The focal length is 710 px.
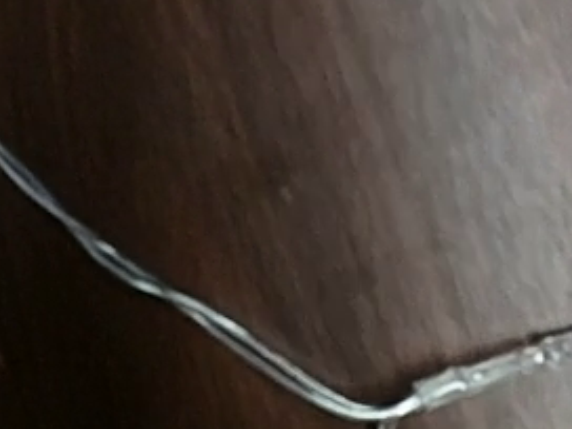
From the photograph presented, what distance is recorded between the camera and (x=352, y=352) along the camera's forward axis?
9.8 centimetres

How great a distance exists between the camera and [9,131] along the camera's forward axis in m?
0.100

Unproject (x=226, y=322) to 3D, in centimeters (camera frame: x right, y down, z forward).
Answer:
(-0.8, 1.5, 9.9)

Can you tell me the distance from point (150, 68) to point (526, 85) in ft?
0.177

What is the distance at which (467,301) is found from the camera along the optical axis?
97mm

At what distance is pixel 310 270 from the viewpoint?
0.098 metres

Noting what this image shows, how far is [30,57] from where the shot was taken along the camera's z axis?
0.100 meters

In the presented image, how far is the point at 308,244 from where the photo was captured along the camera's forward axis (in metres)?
0.098

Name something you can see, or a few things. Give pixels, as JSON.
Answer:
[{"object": "light string", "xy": [85, 244]}]

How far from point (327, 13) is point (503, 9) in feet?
0.084

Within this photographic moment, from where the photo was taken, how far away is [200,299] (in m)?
0.099

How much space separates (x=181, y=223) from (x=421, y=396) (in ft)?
0.137

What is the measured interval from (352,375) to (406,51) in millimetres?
46

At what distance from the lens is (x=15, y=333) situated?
101mm

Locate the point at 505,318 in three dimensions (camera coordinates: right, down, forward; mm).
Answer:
(31, 15, 96)
